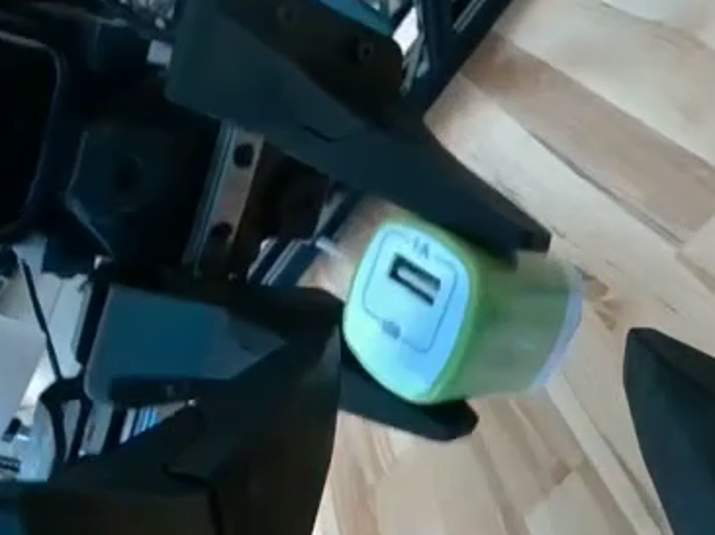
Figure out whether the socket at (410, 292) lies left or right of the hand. Left.
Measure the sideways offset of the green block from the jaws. Left 0.6 cm.
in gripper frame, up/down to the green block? Up 1.1 cm.
